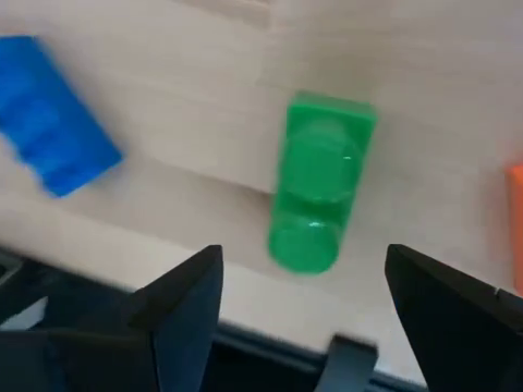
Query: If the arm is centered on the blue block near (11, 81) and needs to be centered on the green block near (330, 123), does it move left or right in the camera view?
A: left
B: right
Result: B: right
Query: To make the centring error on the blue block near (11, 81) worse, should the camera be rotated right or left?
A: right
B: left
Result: A: right
